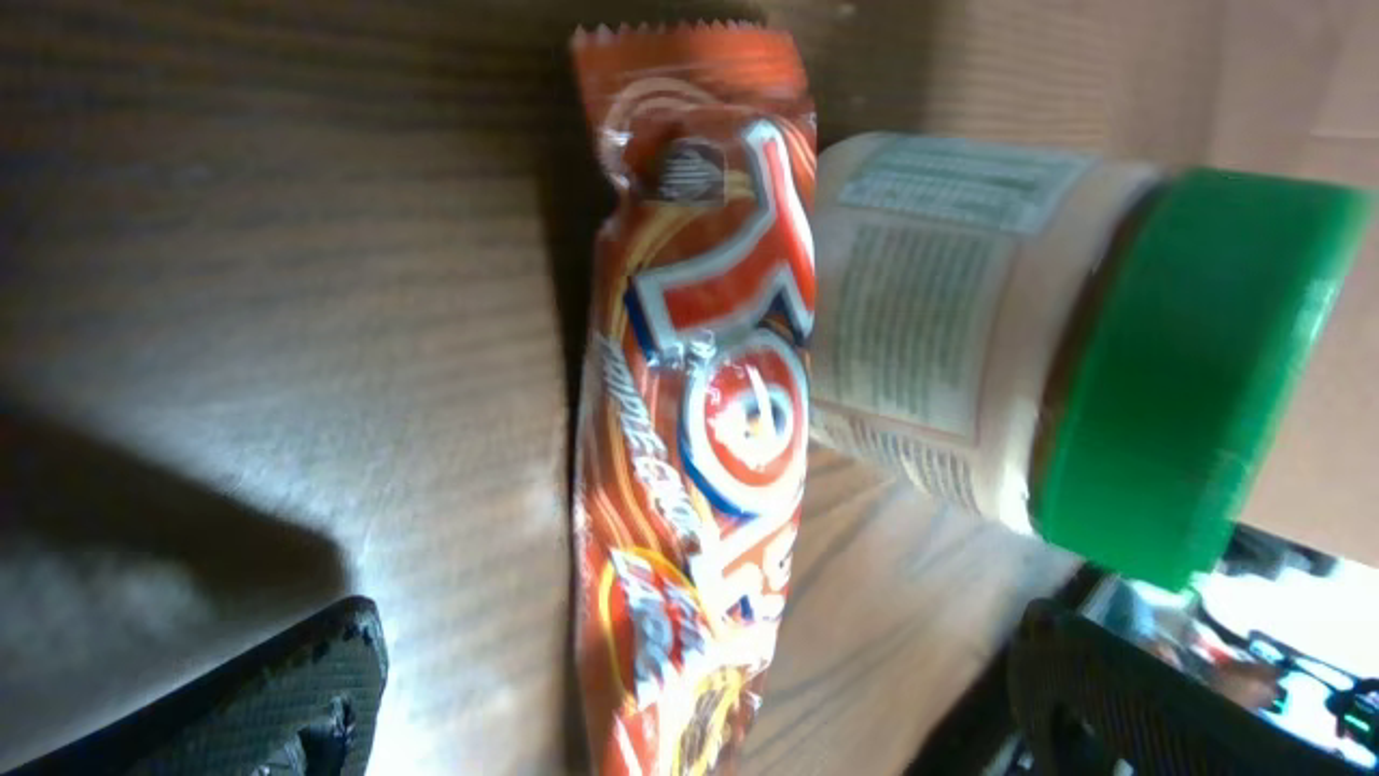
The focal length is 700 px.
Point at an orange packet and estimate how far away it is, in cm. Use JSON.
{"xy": [692, 442], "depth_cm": 10.2}
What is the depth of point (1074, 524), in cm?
10.2
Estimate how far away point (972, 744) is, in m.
0.384
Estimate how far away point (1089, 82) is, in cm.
23.7
